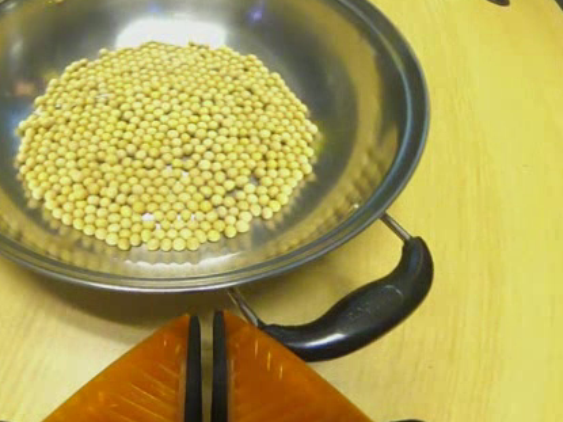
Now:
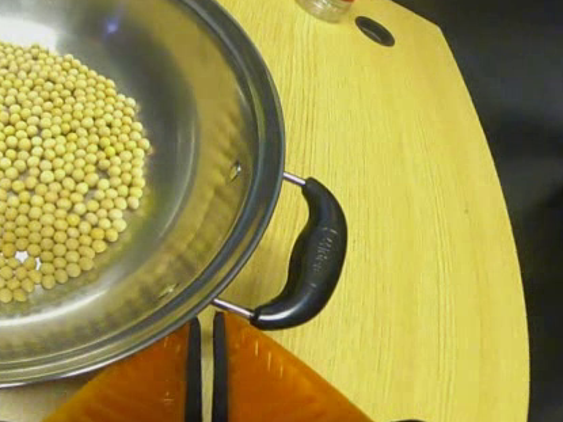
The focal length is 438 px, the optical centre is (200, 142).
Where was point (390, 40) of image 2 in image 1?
[505, 0]
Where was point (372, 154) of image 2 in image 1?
[522, 98]
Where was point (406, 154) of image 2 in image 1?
[547, 96]
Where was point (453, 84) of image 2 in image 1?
out of view
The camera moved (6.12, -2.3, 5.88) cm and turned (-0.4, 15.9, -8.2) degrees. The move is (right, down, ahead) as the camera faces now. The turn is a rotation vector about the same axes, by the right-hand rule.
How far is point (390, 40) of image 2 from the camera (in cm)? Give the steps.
Match in image 1: (505, 0)
Lens distortion: too large to triangulate
Estimated depth ≈ 47.5 cm
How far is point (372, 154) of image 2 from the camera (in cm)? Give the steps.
Match in image 1: (522, 98)
Lens distortion: too large to triangulate
Estimated depth ≈ 32.2 cm
